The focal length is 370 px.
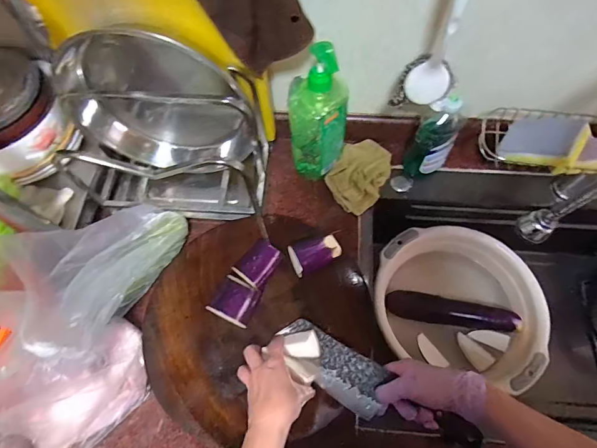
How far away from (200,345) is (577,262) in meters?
0.770

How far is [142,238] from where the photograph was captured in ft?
1.906

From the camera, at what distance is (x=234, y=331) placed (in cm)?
55.6

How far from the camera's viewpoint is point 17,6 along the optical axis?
1.360 ft

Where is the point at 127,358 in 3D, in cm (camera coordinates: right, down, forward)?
(-24.6, 19.4, 52.9)

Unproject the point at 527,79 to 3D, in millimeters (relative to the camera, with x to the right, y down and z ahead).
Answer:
(375, -237, 603)

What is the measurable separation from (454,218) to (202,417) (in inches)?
21.60

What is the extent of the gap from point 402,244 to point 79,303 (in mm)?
554

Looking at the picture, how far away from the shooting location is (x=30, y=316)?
42.6 centimetres

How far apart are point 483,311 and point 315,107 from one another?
48.9cm

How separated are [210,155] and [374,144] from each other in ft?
1.021

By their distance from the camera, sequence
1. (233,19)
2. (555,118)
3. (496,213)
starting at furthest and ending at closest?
(496,213) > (555,118) > (233,19)

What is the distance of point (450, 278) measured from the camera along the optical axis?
79.5 cm

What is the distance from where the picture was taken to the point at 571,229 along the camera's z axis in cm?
75.2

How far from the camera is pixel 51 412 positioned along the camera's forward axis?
494 mm

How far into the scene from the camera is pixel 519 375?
2.045ft

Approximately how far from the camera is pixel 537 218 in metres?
0.469

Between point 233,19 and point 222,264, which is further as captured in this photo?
point 222,264

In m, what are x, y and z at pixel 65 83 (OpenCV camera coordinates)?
(-0.325, -0.196, 0.514)

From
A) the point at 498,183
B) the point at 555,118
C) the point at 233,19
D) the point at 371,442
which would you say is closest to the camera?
the point at 233,19

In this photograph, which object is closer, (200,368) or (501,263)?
(200,368)

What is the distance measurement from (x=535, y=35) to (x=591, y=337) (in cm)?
60.3

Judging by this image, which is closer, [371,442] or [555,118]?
[371,442]
